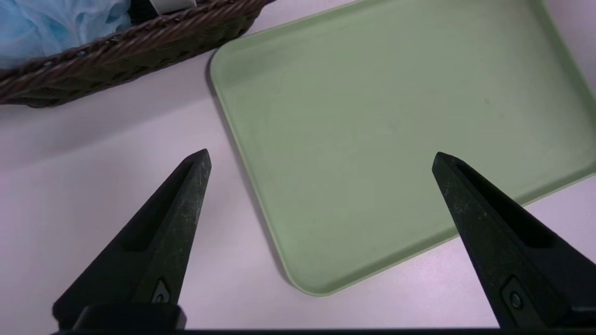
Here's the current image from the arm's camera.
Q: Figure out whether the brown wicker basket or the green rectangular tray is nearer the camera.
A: the brown wicker basket
